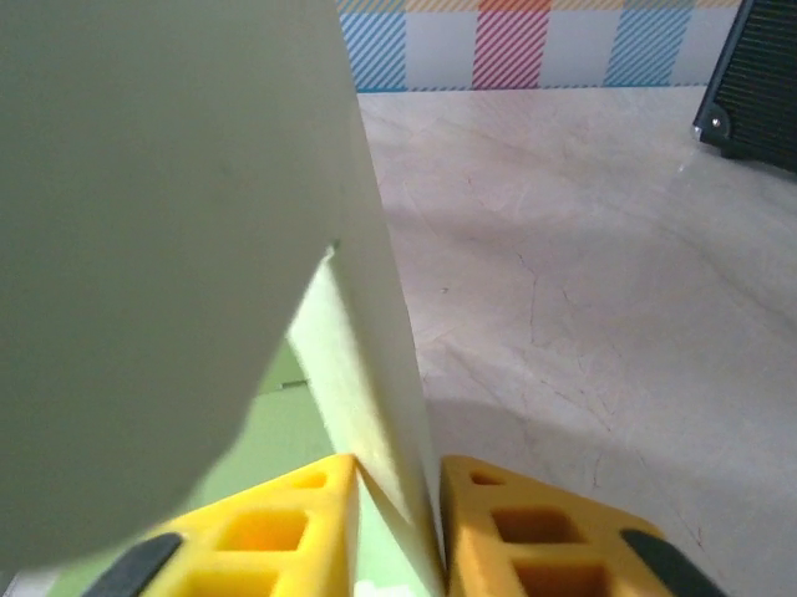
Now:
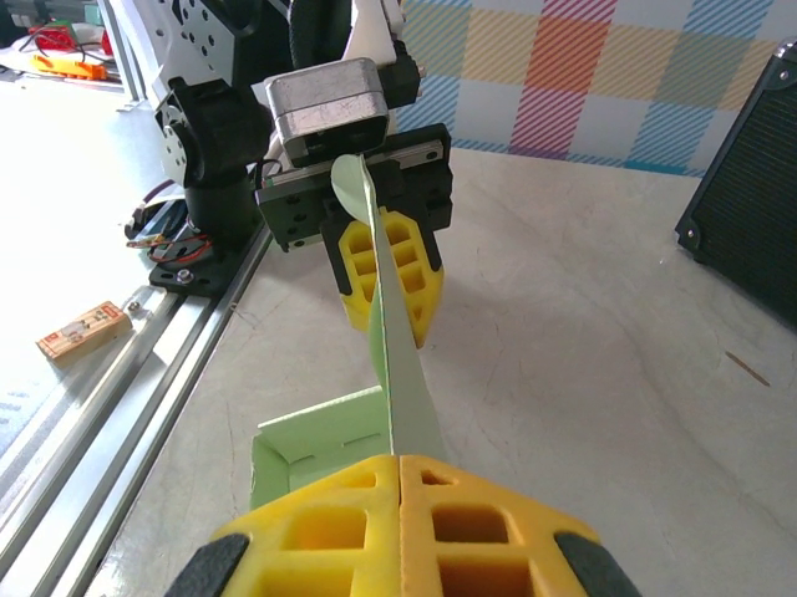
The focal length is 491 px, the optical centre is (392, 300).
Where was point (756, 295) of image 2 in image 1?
out of view
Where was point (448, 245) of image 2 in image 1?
[432, 180]
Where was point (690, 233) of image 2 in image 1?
[715, 122]
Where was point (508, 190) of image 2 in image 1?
[485, 121]
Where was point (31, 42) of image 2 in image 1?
out of view
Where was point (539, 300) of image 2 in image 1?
[562, 219]
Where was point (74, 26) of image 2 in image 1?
out of view
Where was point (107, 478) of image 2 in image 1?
out of view
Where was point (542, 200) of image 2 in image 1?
[527, 125]
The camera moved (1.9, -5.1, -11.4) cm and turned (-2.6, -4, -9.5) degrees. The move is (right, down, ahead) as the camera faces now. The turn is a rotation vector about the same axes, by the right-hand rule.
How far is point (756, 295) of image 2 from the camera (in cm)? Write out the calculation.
Same point in image 1: out of view, so can't triangulate
Depth by eye ≈ 46.4 cm
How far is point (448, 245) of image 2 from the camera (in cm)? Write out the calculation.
Same point in image 1: (432, 180)
Lens distortion: small
With the camera's turn undone = (432, 180) rotated by (2.6, 4, 9.5) degrees = (489, 166)
Shift in y = 166 - 245 = -79 px
Pixels from centre = 166 - 300 = -134 px
Depth = (focal length × move down - pixels from centre × move ahead) / shift = (491 × (-5.1) - (-134) × (-11.4)) / (-79) = (-2504.1 - 1527.6) / (-79) = -4031.7 / (-79) = 51.0 cm
